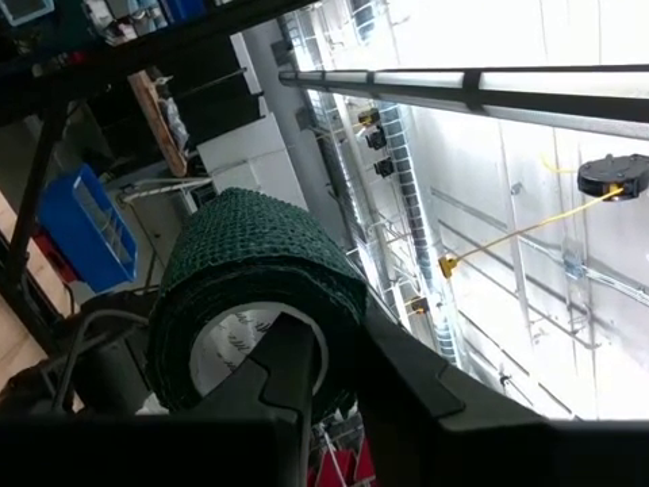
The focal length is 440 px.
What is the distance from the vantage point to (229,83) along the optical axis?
14.359 feet

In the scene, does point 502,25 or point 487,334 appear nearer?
point 502,25

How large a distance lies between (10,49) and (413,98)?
2.192 meters

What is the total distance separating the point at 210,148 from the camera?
471.2cm

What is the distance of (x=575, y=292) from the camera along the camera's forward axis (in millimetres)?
3324

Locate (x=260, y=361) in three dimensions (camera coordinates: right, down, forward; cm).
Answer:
(-1.1, 1.9, 7.1)

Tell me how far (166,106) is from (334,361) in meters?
2.606

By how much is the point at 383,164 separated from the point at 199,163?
2064 mm

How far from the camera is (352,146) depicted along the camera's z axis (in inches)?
199.22

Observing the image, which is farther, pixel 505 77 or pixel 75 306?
pixel 505 77

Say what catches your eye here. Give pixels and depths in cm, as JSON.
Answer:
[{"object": "green roll", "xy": [249, 298], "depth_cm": 9.1}]

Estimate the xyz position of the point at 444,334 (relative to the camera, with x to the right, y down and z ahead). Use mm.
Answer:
(1390, 1071, 5228)

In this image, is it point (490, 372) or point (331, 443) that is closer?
point (331, 443)

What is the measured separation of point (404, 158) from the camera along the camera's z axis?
465.9 centimetres

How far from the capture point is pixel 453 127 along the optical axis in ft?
12.700

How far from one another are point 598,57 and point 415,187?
2.481 metres

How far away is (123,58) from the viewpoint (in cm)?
57.8

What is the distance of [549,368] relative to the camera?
3.951 meters
